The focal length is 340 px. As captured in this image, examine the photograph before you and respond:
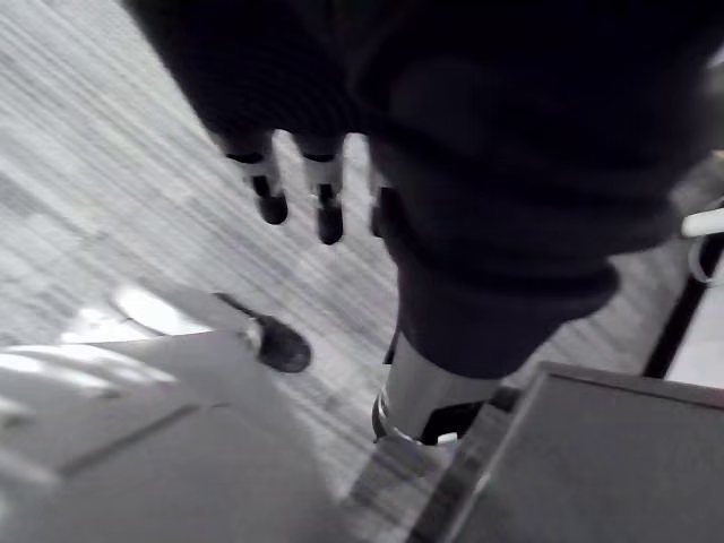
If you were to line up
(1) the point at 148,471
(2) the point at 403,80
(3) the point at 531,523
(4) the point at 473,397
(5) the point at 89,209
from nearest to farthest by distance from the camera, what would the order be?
(2) the point at 403,80
(1) the point at 148,471
(4) the point at 473,397
(3) the point at 531,523
(5) the point at 89,209

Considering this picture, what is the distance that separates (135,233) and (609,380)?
0.619m

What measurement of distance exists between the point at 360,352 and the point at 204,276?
27.3 centimetres

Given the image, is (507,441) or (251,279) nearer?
(507,441)

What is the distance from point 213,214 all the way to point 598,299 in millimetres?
542

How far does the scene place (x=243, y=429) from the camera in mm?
127

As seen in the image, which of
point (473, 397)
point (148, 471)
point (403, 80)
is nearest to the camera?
point (403, 80)

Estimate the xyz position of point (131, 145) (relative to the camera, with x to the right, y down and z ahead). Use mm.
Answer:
(-345, -202, 488)

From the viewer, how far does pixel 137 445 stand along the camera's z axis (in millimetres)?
88

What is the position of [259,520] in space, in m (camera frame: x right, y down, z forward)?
(-0.032, 0.065, 0.096)

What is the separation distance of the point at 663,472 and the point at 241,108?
36.4cm

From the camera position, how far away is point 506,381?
0.652 meters

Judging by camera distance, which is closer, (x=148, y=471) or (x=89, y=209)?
(x=148, y=471)

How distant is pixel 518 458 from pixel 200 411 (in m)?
0.370

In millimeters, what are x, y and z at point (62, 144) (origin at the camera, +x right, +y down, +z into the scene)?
(-423, -194, 462)

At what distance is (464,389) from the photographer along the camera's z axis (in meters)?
0.127

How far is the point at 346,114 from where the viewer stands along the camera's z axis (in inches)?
3.27

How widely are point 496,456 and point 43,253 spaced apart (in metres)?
0.634

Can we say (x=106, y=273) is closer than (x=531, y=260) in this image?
No

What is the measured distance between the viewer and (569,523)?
29.6cm

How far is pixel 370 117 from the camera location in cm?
6.9

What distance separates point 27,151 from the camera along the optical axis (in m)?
0.449

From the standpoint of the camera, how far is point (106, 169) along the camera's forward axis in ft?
1.569
